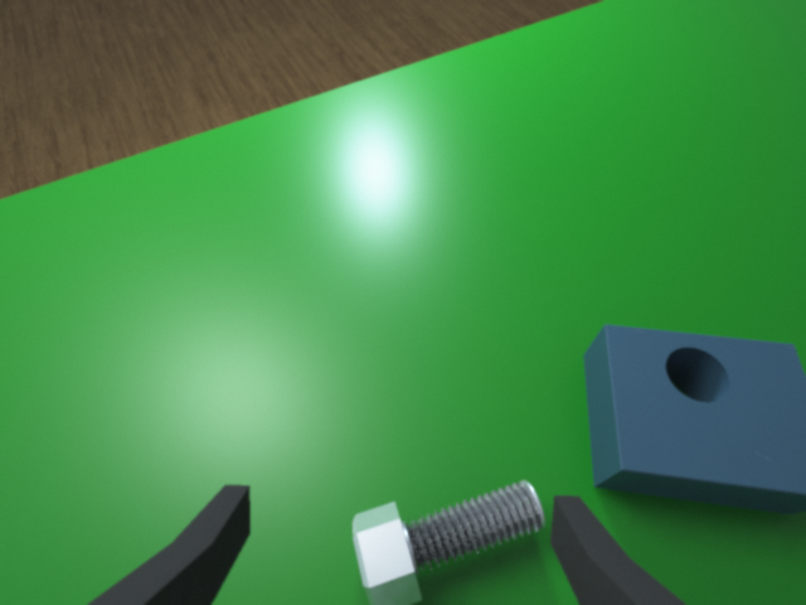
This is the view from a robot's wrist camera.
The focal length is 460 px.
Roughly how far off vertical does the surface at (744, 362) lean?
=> 90°
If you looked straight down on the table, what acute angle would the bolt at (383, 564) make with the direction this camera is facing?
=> 75°
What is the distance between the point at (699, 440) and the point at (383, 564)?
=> 13 cm
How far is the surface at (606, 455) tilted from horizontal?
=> 90°
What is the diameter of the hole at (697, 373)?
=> 3 cm
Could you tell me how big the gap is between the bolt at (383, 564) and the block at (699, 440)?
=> 3 cm
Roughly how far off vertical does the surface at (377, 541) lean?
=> 90°
